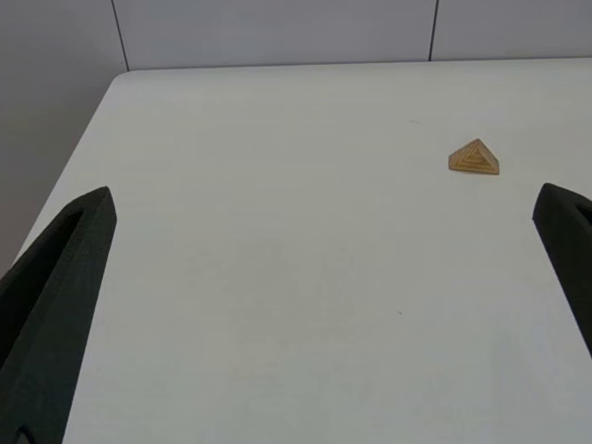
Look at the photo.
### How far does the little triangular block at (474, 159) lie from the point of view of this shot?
That's 54.1 cm.

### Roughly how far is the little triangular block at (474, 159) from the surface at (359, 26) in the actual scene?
Around 25.6 cm, point to point.

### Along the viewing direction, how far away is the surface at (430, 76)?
69.6 cm, roughly.

